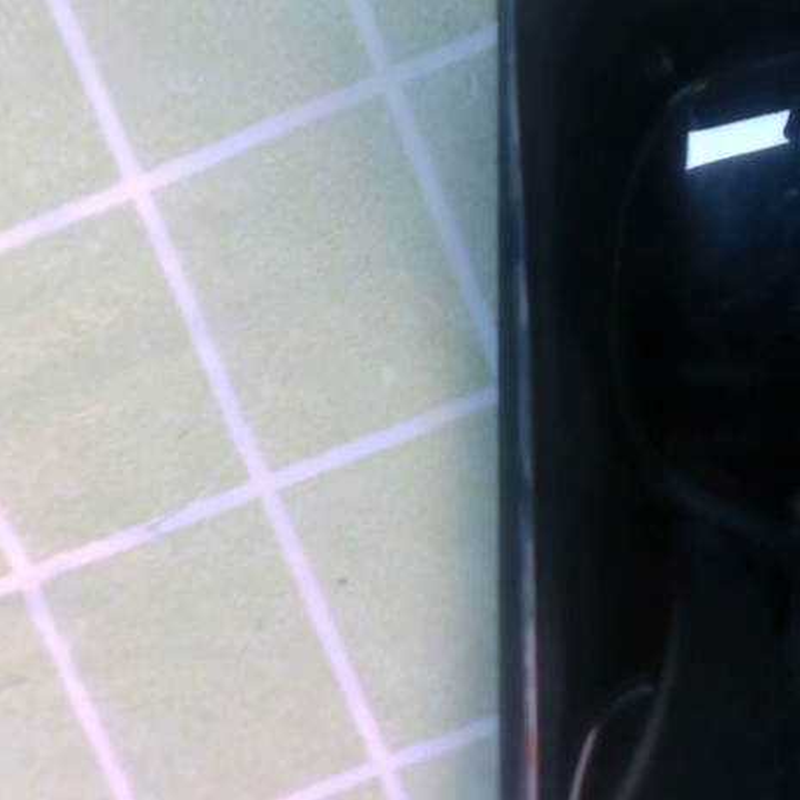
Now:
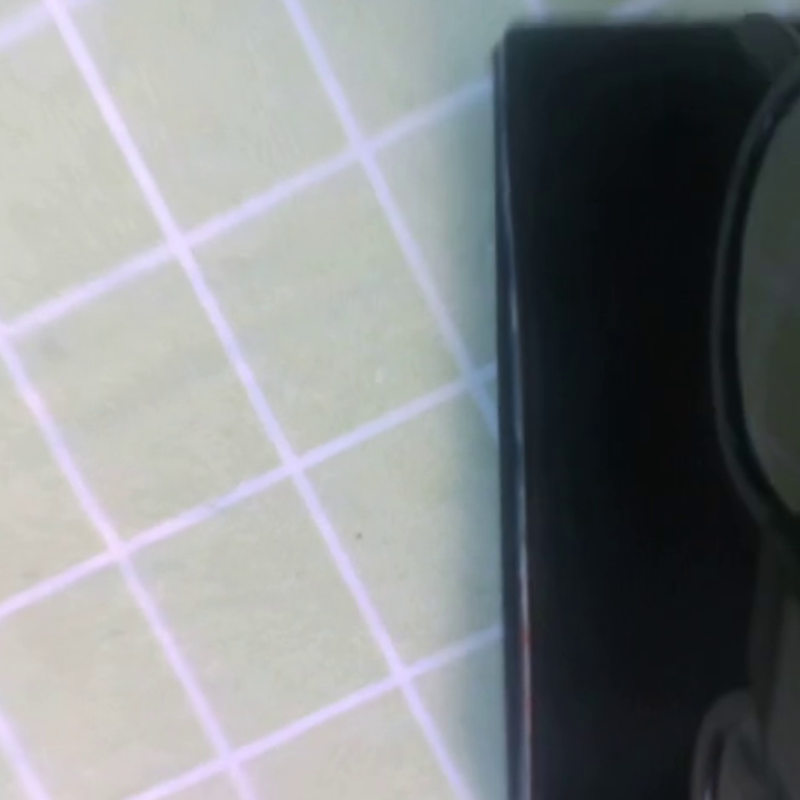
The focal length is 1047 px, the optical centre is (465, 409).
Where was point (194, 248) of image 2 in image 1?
[157, 192]
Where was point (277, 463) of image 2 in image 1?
[244, 479]
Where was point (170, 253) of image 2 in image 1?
[125, 196]
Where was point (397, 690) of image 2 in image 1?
[376, 782]
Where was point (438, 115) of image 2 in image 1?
[493, 41]
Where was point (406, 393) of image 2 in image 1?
[419, 402]
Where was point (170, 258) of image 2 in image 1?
[125, 203]
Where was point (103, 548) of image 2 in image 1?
[6, 570]
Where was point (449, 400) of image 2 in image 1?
[475, 415]
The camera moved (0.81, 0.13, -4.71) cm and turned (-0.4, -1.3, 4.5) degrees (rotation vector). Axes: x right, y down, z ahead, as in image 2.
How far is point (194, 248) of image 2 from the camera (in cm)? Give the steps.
Match in image 1: (157, 192)
Lens distortion: small
Corrected for the turn = (157, 192) rotated by (0.4, 1.3, -4.5) degrees = (166, 210)
Disparity in y = 210 − 248 = -38 px
Pixels from centre = 210 − 409 = -199 px
Depth = (focal length × move down − pixels from centre × move ahead) ÷ disparity = (1047 × 0.13 − (-199) × (-4.71)) ÷ (-38) = (136.11 − 937.29) ÷ (-38) = -801.18 ÷ (-38) = 21.1 cm
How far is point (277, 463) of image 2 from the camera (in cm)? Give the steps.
Match in image 1: (244, 479)
Lens distortion: small
Corrected for the turn = (244, 479) rotated by (0.4, 1.3, -4.5) degrees = (275, 487)
Disparity in y = 487 − 463 = 24 px
Pixels from centre = 487 − 409 = 78 px
Depth = (focal length × move down − pixels from centre × move ahead) ÷ disparity = (1047 × 0.13 − 78 × (-4.71)) ÷ 24 = (136.11 − (-367.38)) ÷ 24 = 503.49 ÷ 24 = 21.0 cm
